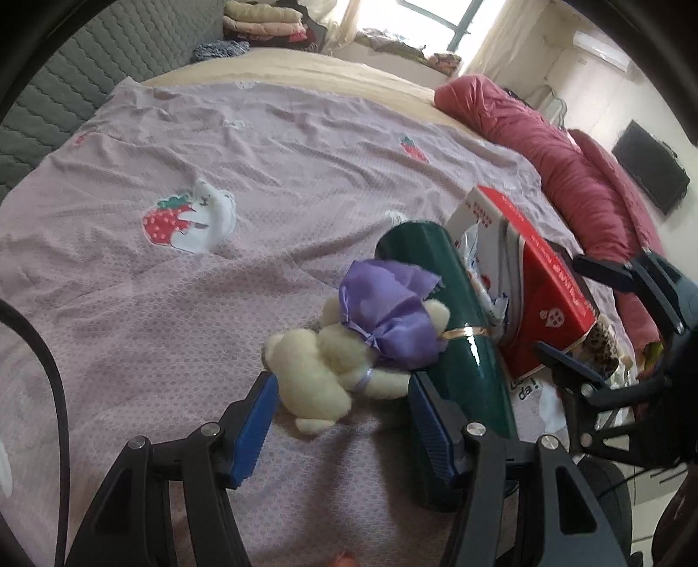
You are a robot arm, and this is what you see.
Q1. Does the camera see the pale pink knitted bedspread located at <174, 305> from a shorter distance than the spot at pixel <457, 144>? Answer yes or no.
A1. Yes

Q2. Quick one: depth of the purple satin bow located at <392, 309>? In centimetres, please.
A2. 13

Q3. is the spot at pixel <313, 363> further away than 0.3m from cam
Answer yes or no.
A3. No

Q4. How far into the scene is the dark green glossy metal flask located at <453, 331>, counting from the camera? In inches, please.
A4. 6

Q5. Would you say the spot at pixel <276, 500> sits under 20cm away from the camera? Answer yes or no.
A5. Yes

